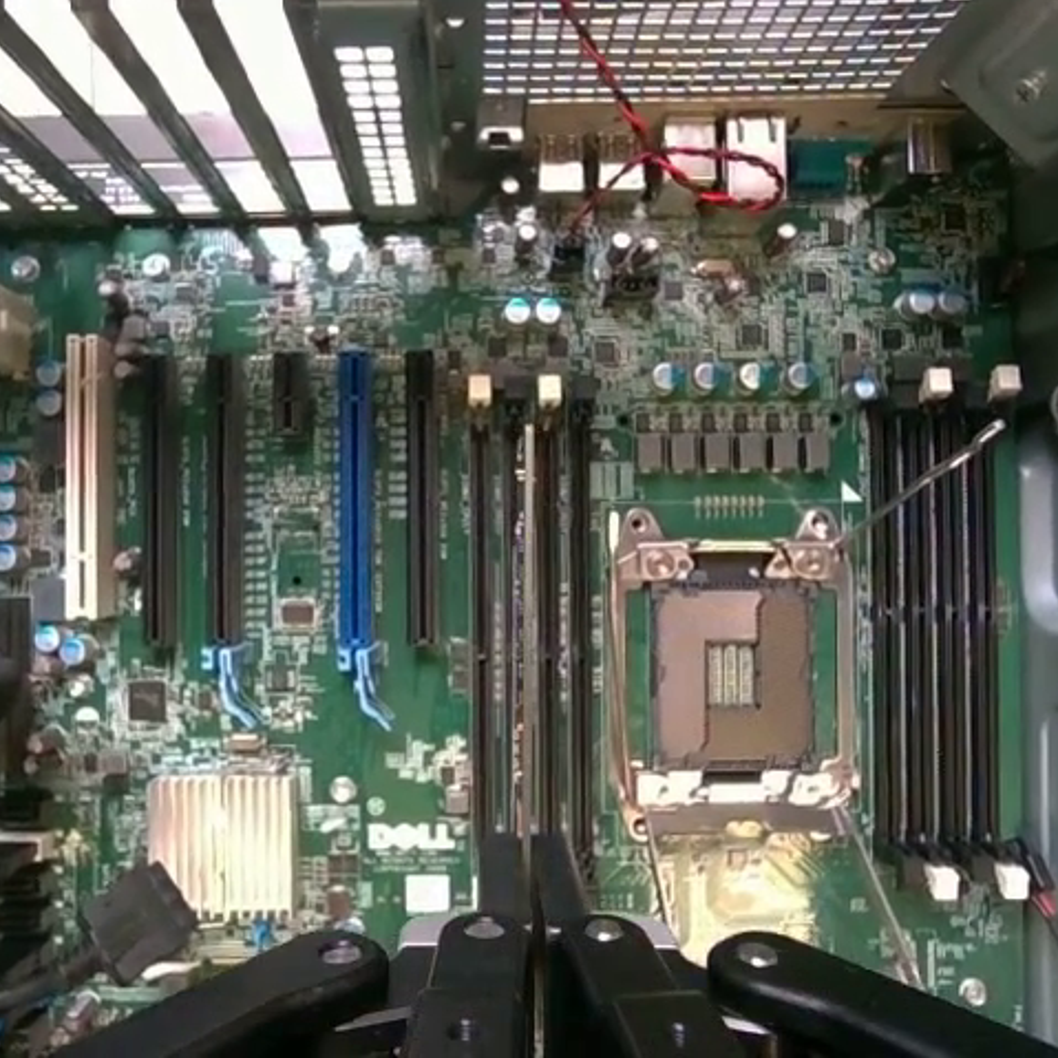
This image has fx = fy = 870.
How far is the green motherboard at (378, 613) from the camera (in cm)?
27.5
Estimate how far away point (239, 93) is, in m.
0.201
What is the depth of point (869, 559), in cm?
27.4
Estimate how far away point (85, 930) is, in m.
0.215
